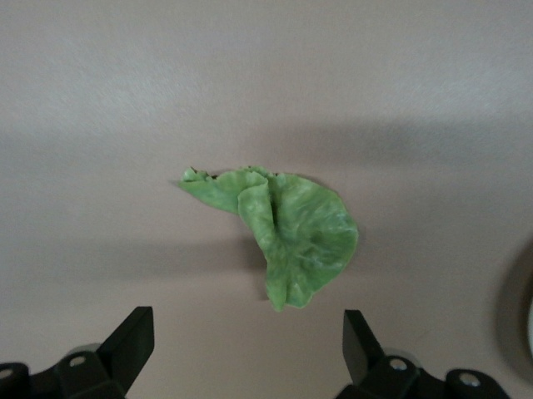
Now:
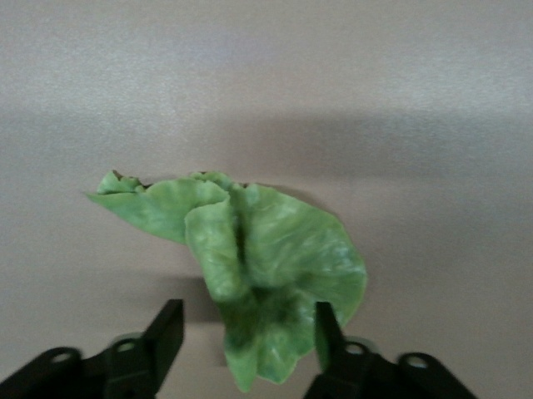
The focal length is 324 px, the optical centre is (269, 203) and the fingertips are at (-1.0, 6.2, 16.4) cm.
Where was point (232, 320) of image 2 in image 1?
[271, 261]
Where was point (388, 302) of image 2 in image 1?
[373, 252]
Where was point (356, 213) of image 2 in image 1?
[350, 190]
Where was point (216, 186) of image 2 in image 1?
[258, 174]
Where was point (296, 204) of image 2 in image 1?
[310, 184]
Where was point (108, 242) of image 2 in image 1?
[187, 214]
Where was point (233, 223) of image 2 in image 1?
[269, 198]
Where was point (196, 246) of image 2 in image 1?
[248, 213]
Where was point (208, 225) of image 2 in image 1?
[255, 199]
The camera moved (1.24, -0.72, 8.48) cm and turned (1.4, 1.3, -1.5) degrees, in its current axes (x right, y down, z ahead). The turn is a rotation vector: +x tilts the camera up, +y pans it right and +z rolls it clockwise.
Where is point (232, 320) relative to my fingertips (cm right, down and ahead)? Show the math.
Same point in image 1: (271, 261)
Lens distortion: small
Corrected for the turn = (271, 261) rotated by (-1.4, -1.3, 1.5) degrees = (262, 269)
Disparity in y = 269 − 320 = -51 px
Pixels from centre = 269 − 203 = 66 px
Depth = (focal length × move down − pixels from centre × move ahead) / disparity = (324 × (-0.72) − 66 × 8.48) / (-51) = (-233.28 − 559.68) / (-51) = -792.96 / (-51) = 15.5 cm
Right of the camera = (x − centre x) × depth / focal length = (232 − 269) × 15.5 / 324 = -1.8 cm
Down from the camera = (y − centre y) × depth / focal length = (320 − 203) × 15.5 / 324 = 5.6 cm
From the fingertips = (right, down, depth) − fingertips = (-1.8, 5.6, 15.5) − (-1.0, 6.2, 16.4) = (-0.8, -0.6, -0.9) cm
Between the fingers? yes
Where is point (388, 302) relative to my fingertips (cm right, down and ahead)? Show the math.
Same point in image 1: (373, 252)
Lens distortion: small
Corrected for the turn = (373, 252) rotated by (-1.4, -1.3, 1.5) degrees = (364, 262)
Disparity in y = 262 − 302 = -40 px
Pixels from centre = 262 − 203 = 59 px
Depth = (focal length × move down − pixels from centre × move ahead) / disparity = (324 × (-0.72) − 59 × 8.48) / (-40) = (-233.28 − 500.32) / (-40) = -733.6 / (-40) = 18.3 cm
Right of the camera = (x − centre x) × depth / focal length = (388 − 269) × 18.3 / 324 = 6.7 cm
Down from the camera = (y − centre y) × depth / focal length = (302 − 203) × 18.3 / 324 = 5.6 cm
From the fingertips = (right, down, depth) − fingertips = (6.7, 5.6, 18.3) − (-1.0, 6.2, 16.4) = (7.7, -0.6, 1.9) cm
Between the fingers? no
